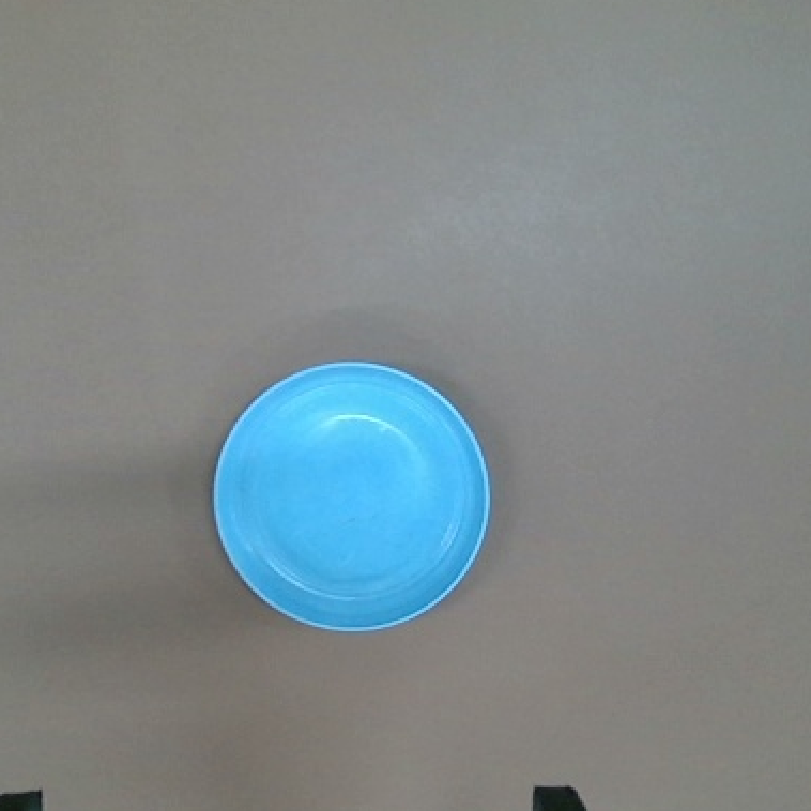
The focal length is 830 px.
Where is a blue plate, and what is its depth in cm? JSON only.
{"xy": [349, 478], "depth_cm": 61.2}
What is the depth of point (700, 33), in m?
0.541
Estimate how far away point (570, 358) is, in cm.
59.1
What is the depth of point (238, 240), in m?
0.582
